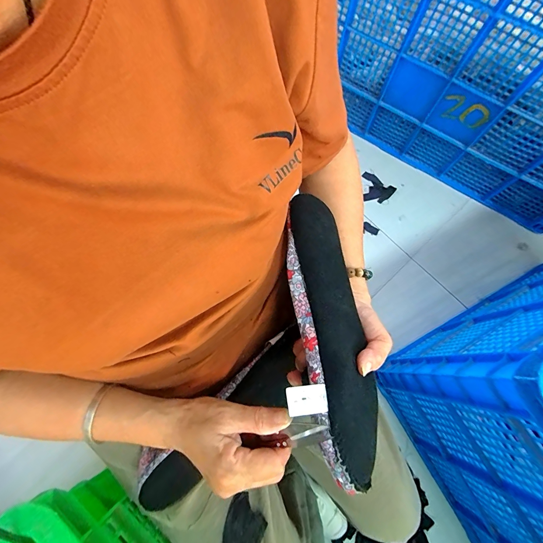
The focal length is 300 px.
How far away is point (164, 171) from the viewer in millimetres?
183

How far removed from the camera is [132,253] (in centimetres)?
19.8

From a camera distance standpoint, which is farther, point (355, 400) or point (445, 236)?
point (445, 236)

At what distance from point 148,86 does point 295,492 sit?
1.799ft

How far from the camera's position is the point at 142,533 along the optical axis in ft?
1.125

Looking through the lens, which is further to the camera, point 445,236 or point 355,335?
point 445,236

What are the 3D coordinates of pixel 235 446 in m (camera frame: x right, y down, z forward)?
(-0.029, 0.140, 0.243)

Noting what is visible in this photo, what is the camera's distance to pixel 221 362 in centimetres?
32.4

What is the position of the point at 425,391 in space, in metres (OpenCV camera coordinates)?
(0.303, 0.237, 0.598)

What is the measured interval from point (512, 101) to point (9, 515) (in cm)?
108.1

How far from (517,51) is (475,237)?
0.481 m

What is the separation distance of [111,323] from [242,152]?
141 mm

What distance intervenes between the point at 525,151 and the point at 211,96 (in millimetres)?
938

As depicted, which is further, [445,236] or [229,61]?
[445,236]

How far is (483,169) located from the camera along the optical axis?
878mm

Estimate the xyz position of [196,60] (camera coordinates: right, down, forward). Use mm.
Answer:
(-40, -111, 160)

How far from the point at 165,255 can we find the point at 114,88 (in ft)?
0.318

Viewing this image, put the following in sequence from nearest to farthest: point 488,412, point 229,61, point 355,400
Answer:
point 229,61
point 355,400
point 488,412

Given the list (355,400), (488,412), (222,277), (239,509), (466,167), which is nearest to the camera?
(222,277)

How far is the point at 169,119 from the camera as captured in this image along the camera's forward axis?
0.561 ft

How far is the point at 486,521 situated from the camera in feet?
1.994

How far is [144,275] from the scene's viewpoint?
0.204 m

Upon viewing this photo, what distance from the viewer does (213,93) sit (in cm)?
16.9
